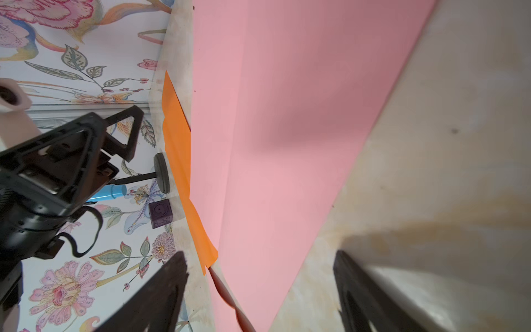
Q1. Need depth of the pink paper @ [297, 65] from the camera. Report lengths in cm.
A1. 9.8 cm

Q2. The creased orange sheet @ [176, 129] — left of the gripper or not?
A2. yes

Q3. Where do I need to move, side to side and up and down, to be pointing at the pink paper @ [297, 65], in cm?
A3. right: 1.9 cm, then up: 8.6 cm

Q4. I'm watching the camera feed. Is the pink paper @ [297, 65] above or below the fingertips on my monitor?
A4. above

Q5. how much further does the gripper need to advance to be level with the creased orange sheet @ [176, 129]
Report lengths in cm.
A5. 25.9 cm

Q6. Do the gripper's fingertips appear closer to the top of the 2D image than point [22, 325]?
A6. yes

